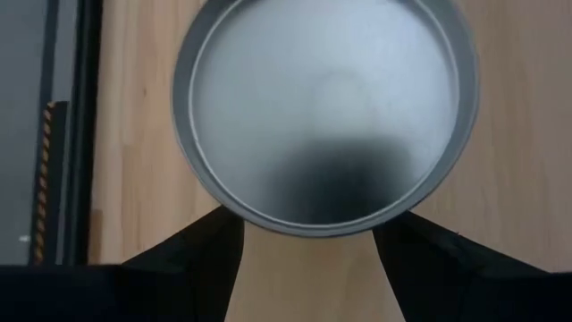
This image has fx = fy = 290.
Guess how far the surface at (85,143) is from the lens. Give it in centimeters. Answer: 33.5 cm
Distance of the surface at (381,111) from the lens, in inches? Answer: 3.3 in
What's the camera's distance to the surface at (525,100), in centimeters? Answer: 27.7 cm
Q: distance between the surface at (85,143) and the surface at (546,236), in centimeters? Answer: 48.9 cm
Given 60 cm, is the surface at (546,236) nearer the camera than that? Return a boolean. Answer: true
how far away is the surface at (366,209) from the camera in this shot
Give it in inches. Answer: 3.1 in
